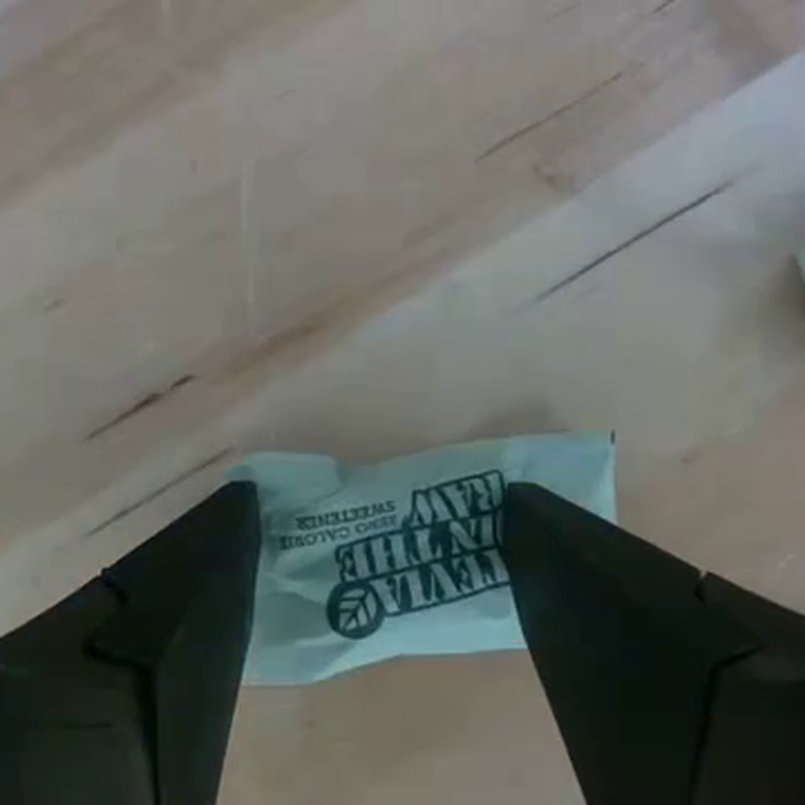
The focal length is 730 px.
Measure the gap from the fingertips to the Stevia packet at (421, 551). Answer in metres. About 0.009 m.
